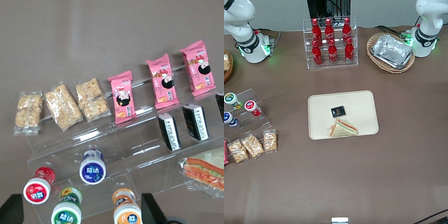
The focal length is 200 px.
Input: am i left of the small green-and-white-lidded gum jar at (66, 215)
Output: No
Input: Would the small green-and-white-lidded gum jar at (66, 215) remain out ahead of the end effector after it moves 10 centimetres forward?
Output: Yes
